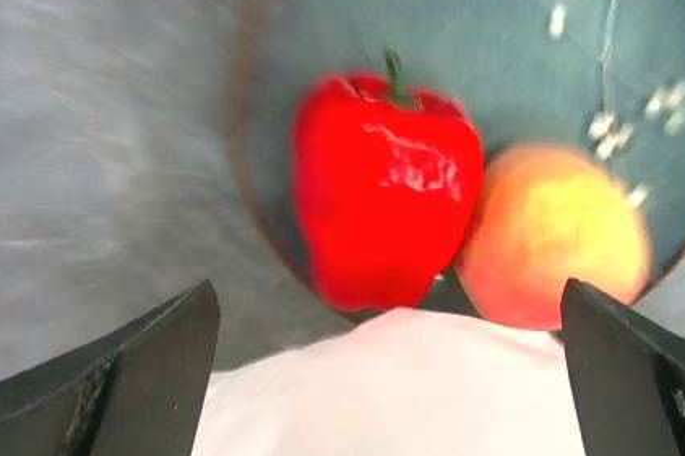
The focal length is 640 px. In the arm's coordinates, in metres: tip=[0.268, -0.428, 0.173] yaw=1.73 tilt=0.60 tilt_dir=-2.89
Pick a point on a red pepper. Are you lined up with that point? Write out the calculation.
Red pepper: pixel (388, 156)
Spot straight below the gripper: (406, 202)
Error right in the picture ~ -0.006 m
Error up in the picture ~ 0.017 m
Picture right, in the arm's axes = (cos(yaw), sin(yaw)) = (cos(1.73), sin(1.73)) = (-0.159, 0.987)
Picture up, in the arm's axes = (-sin(yaw), cos(yaw)) = (-0.987, -0.159)
Move = error right * picture right + error up * picture up = -0.006 * (-0.159, 0.987) + 0.017 * (-0.987, -0.159) = (-0.016, -0.009) m
New position = tip + move = (0.268, -0.428) + (-0.016, -0.009) = (0.252, -0.437) m
Length of the move = sqrt((-0.016)**2 + (-0.009)**2) = 0.018 m
Lined up (within 0.02 m)? 0.018 < 0.02, so yes
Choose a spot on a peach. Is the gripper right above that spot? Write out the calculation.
Peach: pixel (554, 221)
Spot straight below the gripper: (406, 202)
Error right in the picture ~ 0.054 m
Error up in the picture ~ -0.009 m
Picture right, in the arm's axes = (cos(yaw), sin(yaw)) = (cos(1.73), sin(1.73)) = (-0.159, 0.987)
Picture up, in the arm's axes = (-sin(yaw), cos(yaw)) = (-0.987, -0.159)
Move = error right * picture right + error up * picture up = 0.054 * (-0.159, 0.987) + (-0.009) * (-0.987, -0.159) = (0.000, 0.055) m
New position = tip + move = (0.268, -0.428) + (0.000, 0.055) = (0.268, -0.373) m
Length of the move = sqrt(0.000**2 + 0.055**2) = 0.055 m
Lined up (within 0.02 m)? 0.055 >= 0.02, so no
